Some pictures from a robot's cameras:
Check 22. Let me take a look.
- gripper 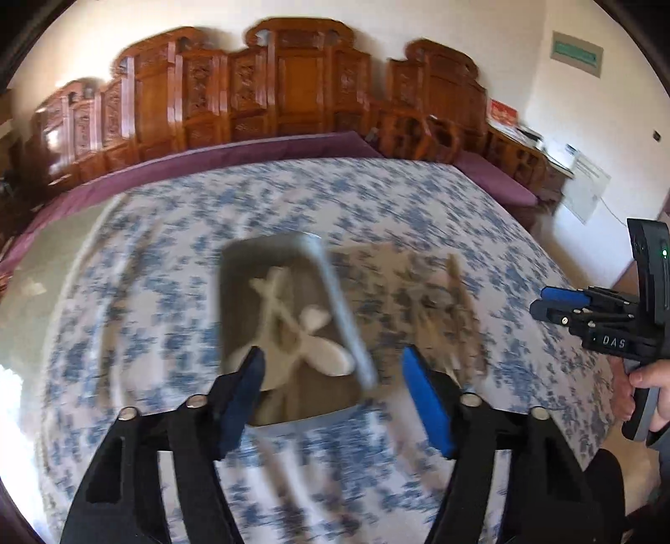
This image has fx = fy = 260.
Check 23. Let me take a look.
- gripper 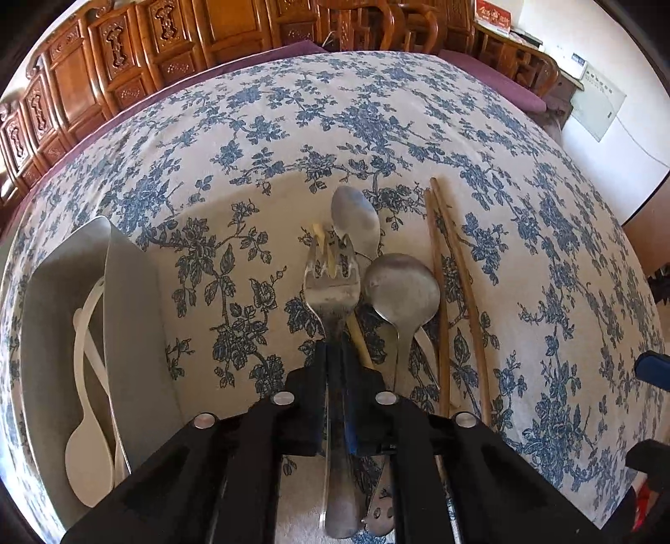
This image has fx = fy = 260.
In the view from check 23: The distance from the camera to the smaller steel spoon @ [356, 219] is 15.5 centimetres.
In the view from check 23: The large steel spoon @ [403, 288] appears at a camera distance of 13.9 centimetres.
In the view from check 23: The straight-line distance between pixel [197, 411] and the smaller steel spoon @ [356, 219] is 14.7 centimetres.
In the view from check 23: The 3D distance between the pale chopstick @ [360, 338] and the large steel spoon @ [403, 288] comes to 3.6 centimetres.
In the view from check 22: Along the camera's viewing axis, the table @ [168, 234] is 36.7 centimetres out.
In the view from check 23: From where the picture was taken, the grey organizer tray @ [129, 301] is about 10.4 centimetres away.
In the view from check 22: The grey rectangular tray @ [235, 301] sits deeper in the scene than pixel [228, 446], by 21.8 centimetres.
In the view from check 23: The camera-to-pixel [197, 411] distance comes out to 11.5 centimetres.
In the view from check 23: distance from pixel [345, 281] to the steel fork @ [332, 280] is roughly 0.7 centimetres
